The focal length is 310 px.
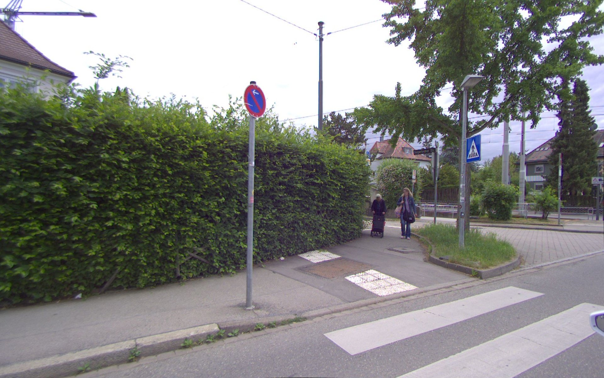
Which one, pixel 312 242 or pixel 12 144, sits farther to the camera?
pixel 312 242

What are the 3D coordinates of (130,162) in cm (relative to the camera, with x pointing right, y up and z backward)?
(-259, 41, -461)

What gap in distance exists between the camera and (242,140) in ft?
19.5

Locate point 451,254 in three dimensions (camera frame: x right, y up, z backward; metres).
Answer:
(3.15, -1.31, -6.63)

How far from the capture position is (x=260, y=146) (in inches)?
244

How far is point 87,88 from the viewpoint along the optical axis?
4486 mm

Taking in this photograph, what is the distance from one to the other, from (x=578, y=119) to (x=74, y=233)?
160ft

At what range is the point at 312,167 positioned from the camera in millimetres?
7446

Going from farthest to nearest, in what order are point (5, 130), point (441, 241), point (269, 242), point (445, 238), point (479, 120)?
point (479, 120) → point (445, 238) → point (441, 241) → point (269, 242) → point (5, 130)

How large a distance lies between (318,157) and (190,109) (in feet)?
10.2

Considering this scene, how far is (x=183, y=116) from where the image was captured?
521cm

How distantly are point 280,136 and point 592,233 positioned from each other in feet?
45.5

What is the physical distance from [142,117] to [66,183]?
140cm

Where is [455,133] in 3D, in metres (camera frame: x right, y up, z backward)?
(4.93, 1.82, -10.14)

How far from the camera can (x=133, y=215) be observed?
465 cm

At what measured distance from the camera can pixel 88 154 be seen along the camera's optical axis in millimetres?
4298

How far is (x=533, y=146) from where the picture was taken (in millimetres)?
52562

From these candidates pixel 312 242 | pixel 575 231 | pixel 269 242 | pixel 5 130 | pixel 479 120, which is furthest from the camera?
pixel 575 231

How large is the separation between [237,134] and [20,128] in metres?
3.05

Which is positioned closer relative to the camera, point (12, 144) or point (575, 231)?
point (12, 144)

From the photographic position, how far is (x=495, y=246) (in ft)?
25.1

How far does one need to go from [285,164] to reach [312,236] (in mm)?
1954

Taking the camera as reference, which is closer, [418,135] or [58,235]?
[58,235]
